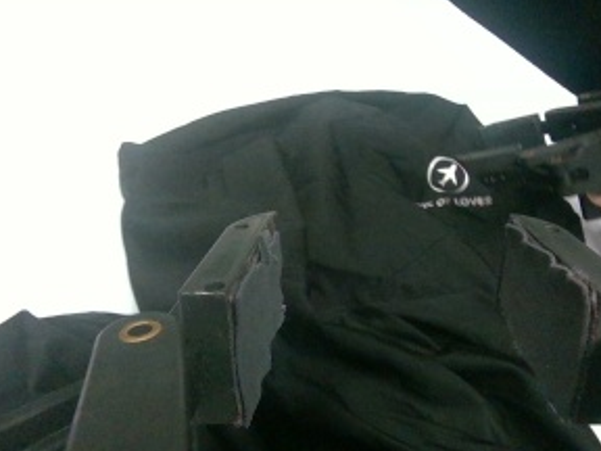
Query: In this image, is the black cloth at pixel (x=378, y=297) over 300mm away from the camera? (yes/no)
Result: No
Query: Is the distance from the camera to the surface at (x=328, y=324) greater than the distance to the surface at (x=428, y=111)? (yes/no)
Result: No
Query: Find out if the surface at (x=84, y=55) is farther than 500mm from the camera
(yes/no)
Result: No
